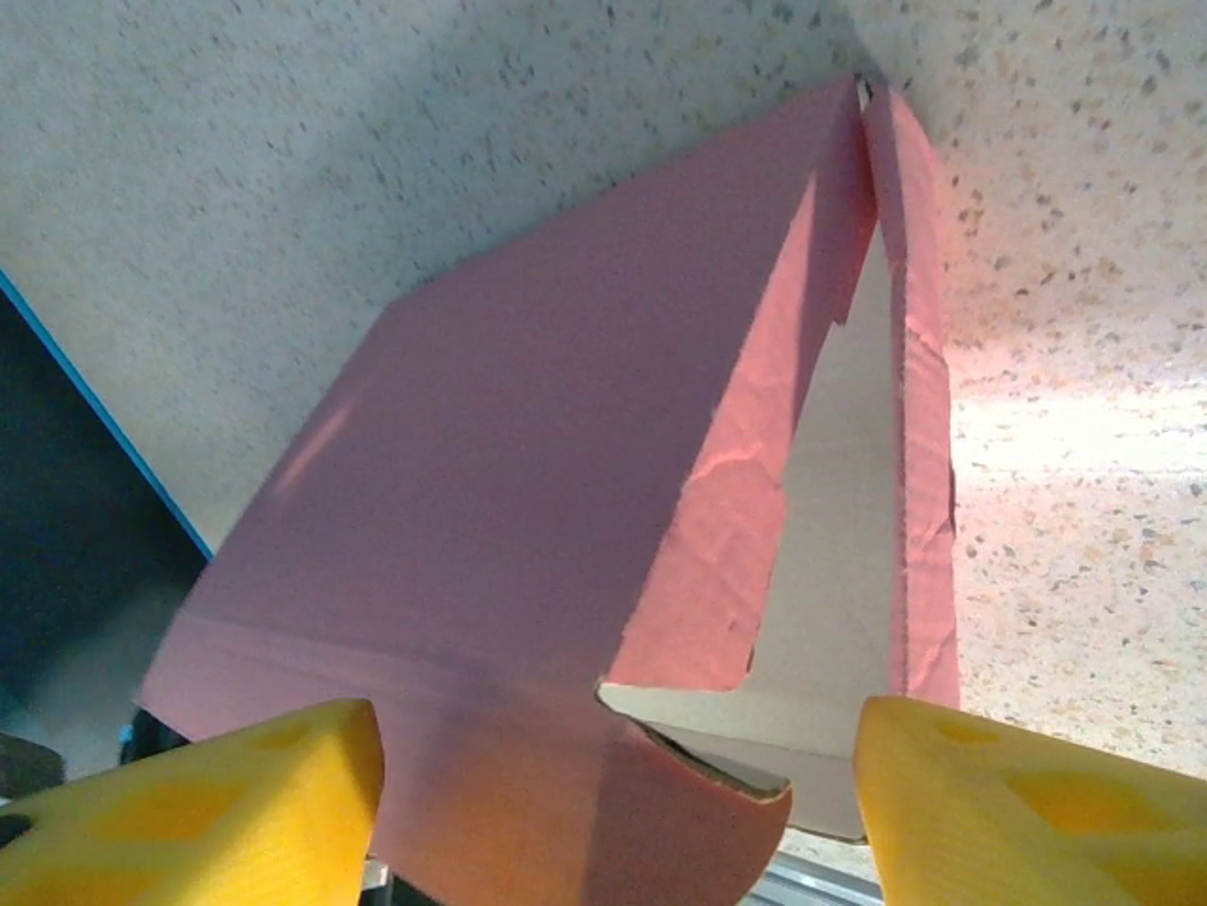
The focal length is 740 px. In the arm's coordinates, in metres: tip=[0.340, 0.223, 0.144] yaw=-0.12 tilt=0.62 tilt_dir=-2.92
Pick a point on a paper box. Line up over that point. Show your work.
Paper box: pixel (517, 529)
Going straight down, the gripper lands at: (662, 673)
Gap right in the picture ≈ -0.035 m
Gap up in the picture ≈ 0.000 m
Picture right, in the arm's axes = (cos(yaw), sin(yaw)) = (cos(-0.12), sin(-0.12)) = (0.993, -0.120)
Picture up, in the arm's axes = (-sin(yaw), cos(yaw)) = (0.120, 0.993)
Move = gap right × picture right + gap up × picture up = -0.035 × (0.993, -0.120) + 0.000 × (0.120, 0.993) = (-0.035, 0.004) m
Goal = tip + move = (0.340, 0.223) + (-0.035, 0.004) = (0.305, 0.227) m
Length of the move = √((-0.035)² + 0.004²) = 0.035 m
Lined up to begin with (within 0.02 m)? 0.035 ≥ 0.02, so no
